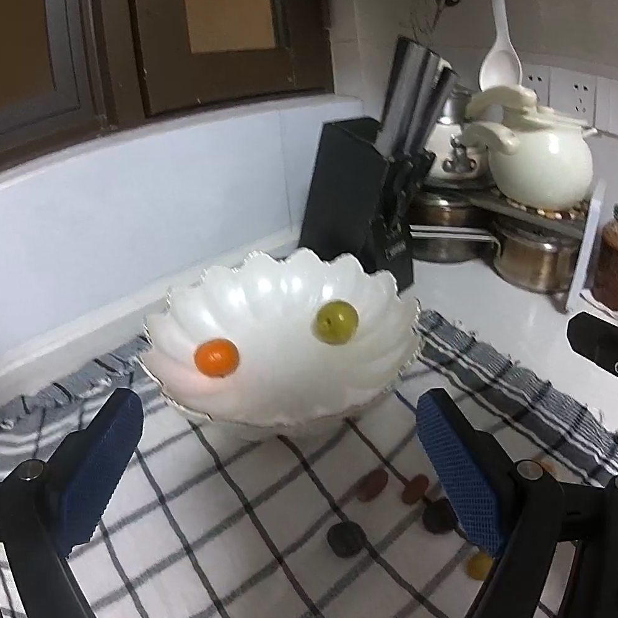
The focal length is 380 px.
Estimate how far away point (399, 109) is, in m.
0.344
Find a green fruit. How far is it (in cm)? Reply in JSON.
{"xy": [337, 321], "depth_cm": 40.6}
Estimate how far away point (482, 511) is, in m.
0.064
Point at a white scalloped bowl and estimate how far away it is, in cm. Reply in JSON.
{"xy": [291, 382], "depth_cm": 38.4}
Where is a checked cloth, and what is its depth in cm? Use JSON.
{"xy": [209, 567], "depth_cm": 22.6}
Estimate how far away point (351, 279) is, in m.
0.463
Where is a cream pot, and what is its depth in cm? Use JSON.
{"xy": [539, 151], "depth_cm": 36.4}
